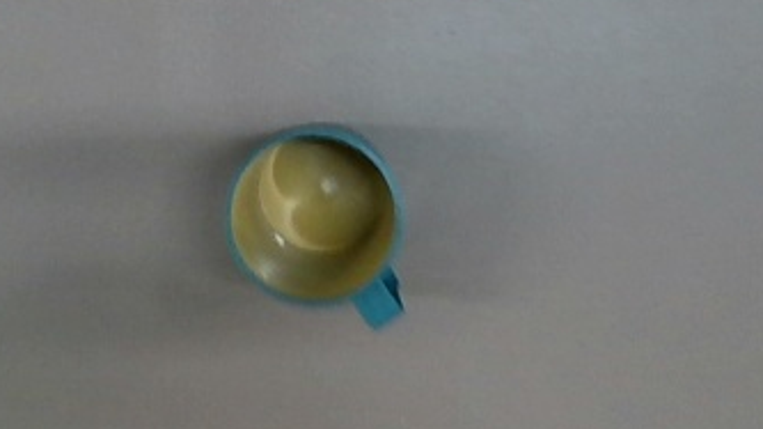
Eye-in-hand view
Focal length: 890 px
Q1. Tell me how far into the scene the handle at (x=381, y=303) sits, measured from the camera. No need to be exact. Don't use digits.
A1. nineteen inches

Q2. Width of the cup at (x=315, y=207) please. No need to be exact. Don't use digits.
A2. four inches

